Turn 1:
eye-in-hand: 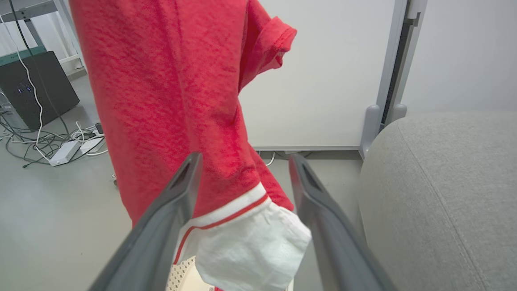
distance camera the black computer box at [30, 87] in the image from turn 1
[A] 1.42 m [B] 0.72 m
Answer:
[A] 1.42 m
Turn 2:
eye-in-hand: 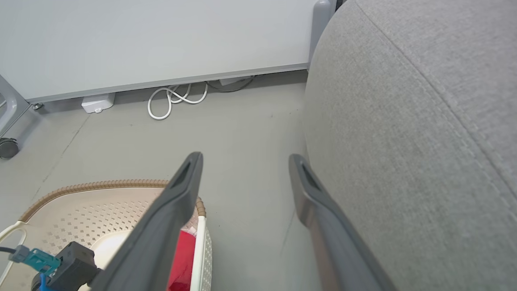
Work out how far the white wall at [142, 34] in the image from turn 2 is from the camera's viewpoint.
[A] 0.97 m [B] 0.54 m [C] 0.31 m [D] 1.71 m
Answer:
[B] 0.54 m
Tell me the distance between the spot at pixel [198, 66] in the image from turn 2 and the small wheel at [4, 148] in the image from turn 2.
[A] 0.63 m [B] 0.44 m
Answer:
[A] 0.63 m
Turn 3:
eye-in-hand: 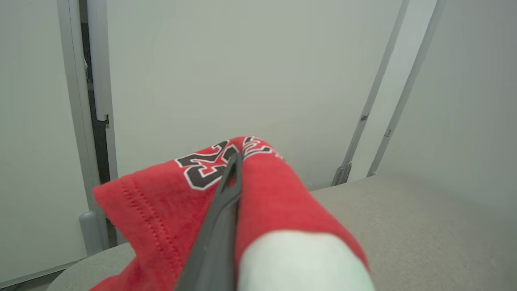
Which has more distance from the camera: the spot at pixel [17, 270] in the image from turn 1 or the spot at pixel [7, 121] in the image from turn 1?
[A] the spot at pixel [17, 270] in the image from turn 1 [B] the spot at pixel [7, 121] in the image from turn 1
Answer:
[B] the spot at pixel [7, 121] in the image from turn 1
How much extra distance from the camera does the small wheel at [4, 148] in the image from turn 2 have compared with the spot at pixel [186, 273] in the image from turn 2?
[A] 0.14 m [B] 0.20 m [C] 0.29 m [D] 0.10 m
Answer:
[C] 0.29 m
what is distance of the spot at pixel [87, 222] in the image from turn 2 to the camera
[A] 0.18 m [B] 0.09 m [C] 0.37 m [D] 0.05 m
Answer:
[C] 0.37 m
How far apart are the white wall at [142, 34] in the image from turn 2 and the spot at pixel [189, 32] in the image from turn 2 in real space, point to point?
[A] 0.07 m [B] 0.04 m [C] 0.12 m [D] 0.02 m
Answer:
[C] 0.12 m
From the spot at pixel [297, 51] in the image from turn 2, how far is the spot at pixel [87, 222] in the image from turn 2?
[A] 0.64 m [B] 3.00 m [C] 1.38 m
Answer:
[A] 0.64 m
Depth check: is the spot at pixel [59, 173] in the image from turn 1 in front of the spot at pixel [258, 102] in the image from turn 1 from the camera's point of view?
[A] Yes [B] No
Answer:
[B] No
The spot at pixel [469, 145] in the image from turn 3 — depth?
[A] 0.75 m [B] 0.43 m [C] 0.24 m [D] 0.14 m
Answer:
[A] 0.75 m
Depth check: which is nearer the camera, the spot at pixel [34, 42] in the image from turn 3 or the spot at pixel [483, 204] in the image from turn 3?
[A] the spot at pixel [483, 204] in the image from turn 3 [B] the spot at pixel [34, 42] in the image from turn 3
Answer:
[B] the spot at pixel [34, 42] in the image from turn 3
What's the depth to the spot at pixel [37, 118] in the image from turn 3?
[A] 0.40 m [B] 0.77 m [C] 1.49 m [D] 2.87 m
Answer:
[A] 0.40 m
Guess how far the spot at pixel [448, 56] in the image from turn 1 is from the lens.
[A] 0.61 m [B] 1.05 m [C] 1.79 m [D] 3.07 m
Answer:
[A] 0.61 m
